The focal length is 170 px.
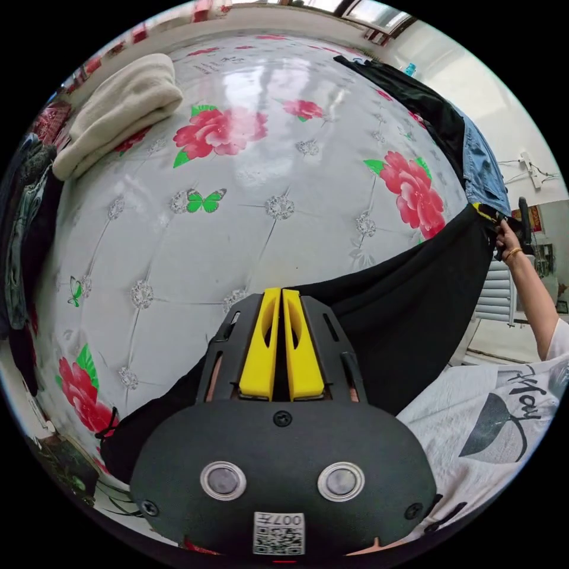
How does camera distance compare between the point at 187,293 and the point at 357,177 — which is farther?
the point at 357,177

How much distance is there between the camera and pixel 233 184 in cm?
16.8

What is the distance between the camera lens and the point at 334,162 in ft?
0.64

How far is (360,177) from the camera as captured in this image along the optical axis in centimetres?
20.1

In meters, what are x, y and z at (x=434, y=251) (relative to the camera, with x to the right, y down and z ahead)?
(0.230, -0.059, 0.193)

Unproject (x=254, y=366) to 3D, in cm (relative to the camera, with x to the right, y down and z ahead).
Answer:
(-1.4, 3.4, 6.8)

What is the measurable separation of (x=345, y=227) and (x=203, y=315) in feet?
0.64

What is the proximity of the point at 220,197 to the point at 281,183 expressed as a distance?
75 millimetres

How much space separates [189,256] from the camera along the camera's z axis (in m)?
0.16

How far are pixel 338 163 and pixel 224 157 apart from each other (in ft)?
0.52

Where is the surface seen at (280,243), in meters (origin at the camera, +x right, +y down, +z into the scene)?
(-0.007, -0.050, 0.177)

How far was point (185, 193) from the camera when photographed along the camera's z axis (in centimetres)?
15.7

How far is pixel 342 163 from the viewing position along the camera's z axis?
7.74 inches

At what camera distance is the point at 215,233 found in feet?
0.54

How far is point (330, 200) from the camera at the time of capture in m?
0.19

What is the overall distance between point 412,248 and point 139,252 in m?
0.37

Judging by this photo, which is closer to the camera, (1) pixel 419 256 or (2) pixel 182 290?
(2) pixel 182 290

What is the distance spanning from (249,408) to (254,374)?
0.71 inches

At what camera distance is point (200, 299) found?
15.9 centimetres

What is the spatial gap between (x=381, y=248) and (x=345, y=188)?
9.6cm

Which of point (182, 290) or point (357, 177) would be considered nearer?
point (182, 290)
